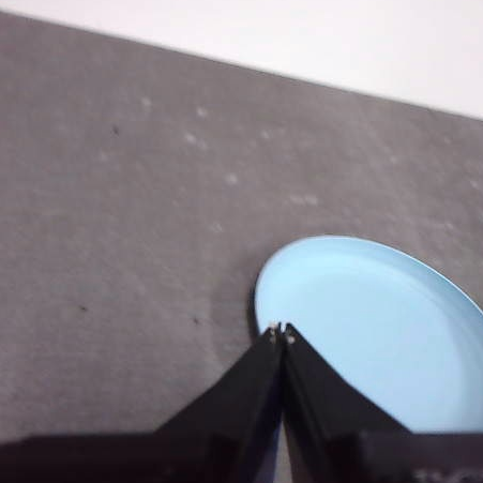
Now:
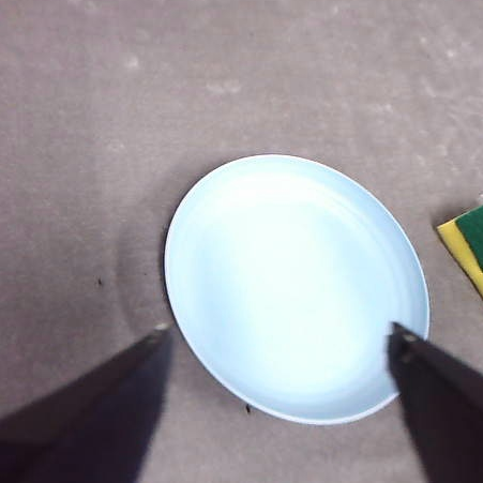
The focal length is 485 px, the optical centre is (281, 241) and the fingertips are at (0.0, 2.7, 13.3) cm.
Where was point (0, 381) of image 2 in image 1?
[102, 384]
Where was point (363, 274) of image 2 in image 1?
[443, 346]
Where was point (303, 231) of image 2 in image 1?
[382, 303]
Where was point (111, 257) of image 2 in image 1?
[207, 304]
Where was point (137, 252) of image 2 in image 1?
[228, 302]
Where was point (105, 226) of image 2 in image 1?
[203, 281]
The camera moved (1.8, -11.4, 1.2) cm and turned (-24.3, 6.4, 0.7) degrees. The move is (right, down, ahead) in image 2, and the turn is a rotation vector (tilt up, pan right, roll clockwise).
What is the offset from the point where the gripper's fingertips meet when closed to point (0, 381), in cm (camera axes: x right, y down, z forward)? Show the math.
Match in image 1: (102, 384)
Lens distortion: small
With the camera's turn undone = (102, 384) rotated by (24.3, -6.4, -0.7) degrees = (45, 178)
Parallax in y = 178 − 381 = -203 px
Pixels from centre = 178 − 241 = -63 px
Depth = (focal length × move down − pixels from centre × move ahead) / parallax = (485 × (-11.4) − (-63) × 1.2) / (-203) = (-5529 − (-75.6)) / (-203) = -5453.4 / (-203) = 26.9 cm
Right of the camera = (x − centre x) × depth / focal length = (0 − 281) × 26.9 / 485 = -15.6 cm
Down from the camera = (y − centre y) × depth / focal length = (381 − 241) × 26.9 / 485 = 7.8 cm
Offset = (right, down, depth) − fingertips = (-15.6, 7.8, 26.9) − (0.0, 2.7, 13.3) = (-15.6, 5.1, 13.6) cm
Is that point where the fingertips would close? no
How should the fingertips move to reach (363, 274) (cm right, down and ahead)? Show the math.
Match in image 1: (443, 346)
Lens distortion: small
With the camera's turn undone = (443, 346) rotated by (24.3, -6.4, -0.7) degrees = (384, 135)
Parallax in y = 135 − 274 = -139 px
Pixels from centre = 135 − 241 = -106 px
Depth = (focal length × move down − pixels from centre × move ahead) / parallax = (485 × (-11.4) − (-106) × 1.2) / (-139) = (-5529 − (-127.2)) / (-139) = -5401.8 / (-139) = 38.9 cm
Right of the camera = (x − centre x) × depth / focal length = (363 − 281) × 38.9 / 485 = 6.6 cm
Down from the camera = (y − centre y) × depth / focal length = (274 − 241) × 38.9 / 485 = 2.6 cm
Offset = (right, down, depth) − fingertips = (6.6, 2.6, 38.9) − (0.0, 2.7, 13.3) = (6.6, -0.1, 25.6) cm
Is that point where the fingertips would close? no
